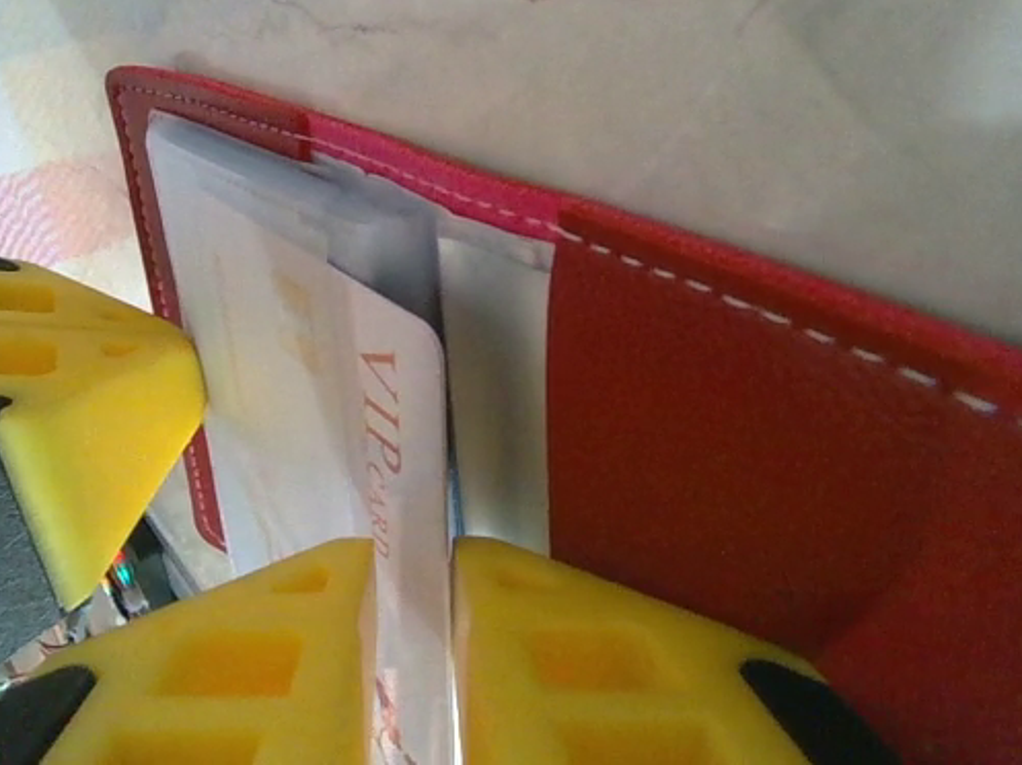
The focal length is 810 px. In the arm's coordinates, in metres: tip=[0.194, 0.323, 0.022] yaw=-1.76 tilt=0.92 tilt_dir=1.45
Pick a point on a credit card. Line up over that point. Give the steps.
Credit card: at (369, 414)
Going straight down, the gripper lands at: (419, 574)
Gap right in the image ≈ -0.008 m
Gap up in the image ≈ 0.018 m
Image right, in the arm's axes = (cos(yaw), sin(yaw)) = (cos(-1.76), sin(-1.76)) = (-0.188, -0.982)
Image up, in the arm's axes = (-sin(yaw), cos(yaw)) = (0.982, -0.188)
Move = gap right × image right + gap up × image up = -0.008 × (-0.188, -0.982) + 0.018 × (0.982, -0.188) = (0.019, 0.004) m
New position = tip + move = (0.194, 0.323) + (0.019, 0.004) = (0.213, 0.327) m
Distance to move = √(0.019² + 0.004²) = 0.019 m
Already lined up (within 0.02 m)? 0.019 < 0.02, so yes
